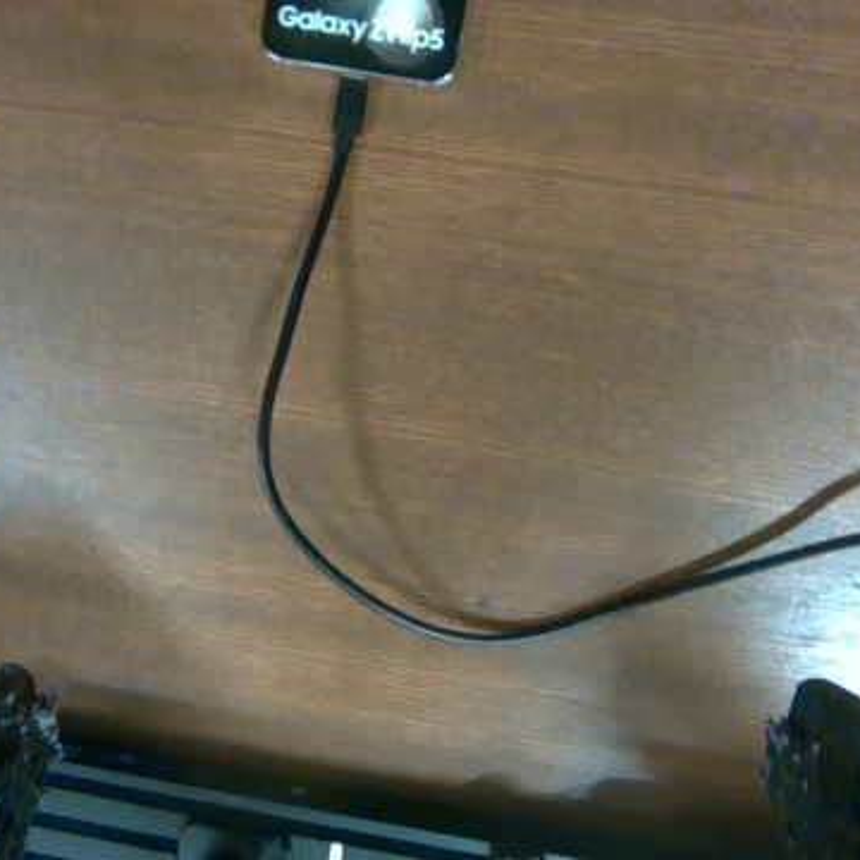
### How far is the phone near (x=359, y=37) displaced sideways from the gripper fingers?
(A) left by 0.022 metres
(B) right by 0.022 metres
(A) left by 0.022 metres

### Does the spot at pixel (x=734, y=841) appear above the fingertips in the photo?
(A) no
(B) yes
(A) no

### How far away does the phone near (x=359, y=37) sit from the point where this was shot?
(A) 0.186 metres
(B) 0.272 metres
(B) 0.272 metres

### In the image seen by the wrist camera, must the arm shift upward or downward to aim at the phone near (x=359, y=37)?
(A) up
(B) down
(A) up

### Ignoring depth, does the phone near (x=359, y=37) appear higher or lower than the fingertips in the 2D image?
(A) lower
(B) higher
(B) higher

